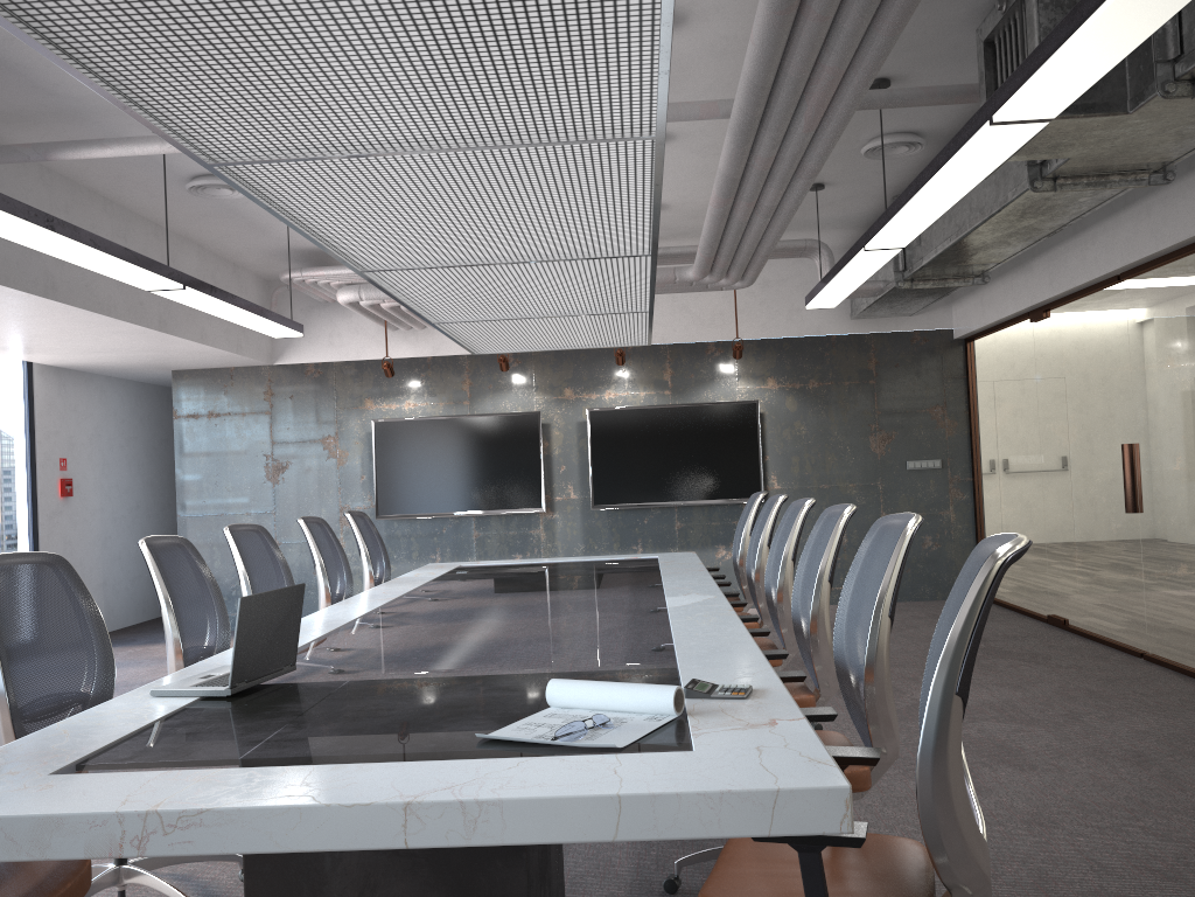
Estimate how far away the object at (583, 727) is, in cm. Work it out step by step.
Edge pixels: (552, 740), (607, 716)
Real span ≈ 13.5 cm
Span in the image = √((607 - 552)² + (740 - 716)²) = 60 px
Focal length ≈ 1030 px
Distance from the camera = focal length × real span / span in the image = 1030 × 13.5 / 60 = 231.8 cm
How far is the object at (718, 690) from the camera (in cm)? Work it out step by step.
Edge pixels: (684, 687), (751, 692)
Real span ≈ 17.2 cm
Span in the image = √((751 - 684)² + (692 - 687)²) = 67 px
Distance from the camera = focal length × real span / span in the image = 1030 × 17.2 / 67 = 264.4 cm
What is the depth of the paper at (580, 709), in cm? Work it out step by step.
Edge pixels: (478, 734), (684, 694)
Real span ≈ 48.6 cm
Span in the image = √((684 - 478)² + (734 - 694)²) = 210 px
Distance from the camera = focal length × real span / span in the image = 1030 × 48.6 / 210 = 238.4 cm
